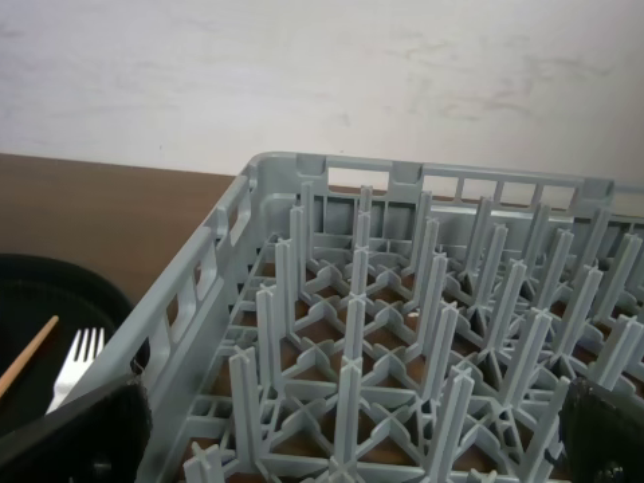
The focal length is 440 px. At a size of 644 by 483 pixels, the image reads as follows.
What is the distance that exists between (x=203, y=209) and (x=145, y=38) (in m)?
0.243

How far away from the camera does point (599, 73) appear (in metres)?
0.506

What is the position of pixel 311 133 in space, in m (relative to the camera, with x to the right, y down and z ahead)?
(-0.013, -0.149, 0.604)

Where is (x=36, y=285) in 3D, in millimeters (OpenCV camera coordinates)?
(-250, 38, 401)

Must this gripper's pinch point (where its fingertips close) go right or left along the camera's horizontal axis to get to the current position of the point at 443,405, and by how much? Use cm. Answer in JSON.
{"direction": "right", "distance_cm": 5.5}

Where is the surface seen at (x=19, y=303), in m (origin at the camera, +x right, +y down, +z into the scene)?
(-0.253, 0.052, 0.382)

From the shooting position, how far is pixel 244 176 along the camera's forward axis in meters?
0.380

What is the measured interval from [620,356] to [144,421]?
292 mm

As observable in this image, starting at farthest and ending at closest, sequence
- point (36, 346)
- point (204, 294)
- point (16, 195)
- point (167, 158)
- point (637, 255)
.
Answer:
point (167, 158) > point (16, 195) > point (637, 255) > point (36, 346) > point (204, 294)

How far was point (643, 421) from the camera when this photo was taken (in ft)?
0.222

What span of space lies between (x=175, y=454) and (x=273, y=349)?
78 mm

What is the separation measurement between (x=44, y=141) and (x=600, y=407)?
2.559 feet

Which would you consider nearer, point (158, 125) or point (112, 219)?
point (112, 219)

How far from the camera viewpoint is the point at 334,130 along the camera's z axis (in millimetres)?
596

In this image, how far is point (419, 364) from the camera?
0.312 metres

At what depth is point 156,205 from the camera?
560mm

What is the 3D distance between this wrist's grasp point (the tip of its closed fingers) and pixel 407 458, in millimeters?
184

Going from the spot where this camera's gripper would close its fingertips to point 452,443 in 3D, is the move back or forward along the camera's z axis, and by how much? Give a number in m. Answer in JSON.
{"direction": "forward", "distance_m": 0.127}

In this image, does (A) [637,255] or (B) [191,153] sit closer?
(A) [637,255]

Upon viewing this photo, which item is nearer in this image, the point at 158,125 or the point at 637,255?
the point at 637,255

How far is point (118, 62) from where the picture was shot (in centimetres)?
60.2

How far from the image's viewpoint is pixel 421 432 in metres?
0.259

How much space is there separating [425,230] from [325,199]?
0.356 ft

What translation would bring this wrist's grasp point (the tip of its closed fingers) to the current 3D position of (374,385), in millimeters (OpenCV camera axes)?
(30, 65, 203)

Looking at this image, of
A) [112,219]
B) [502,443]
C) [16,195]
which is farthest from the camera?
[16,195]

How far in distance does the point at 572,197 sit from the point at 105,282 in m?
0.442

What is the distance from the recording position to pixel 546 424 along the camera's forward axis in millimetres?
249
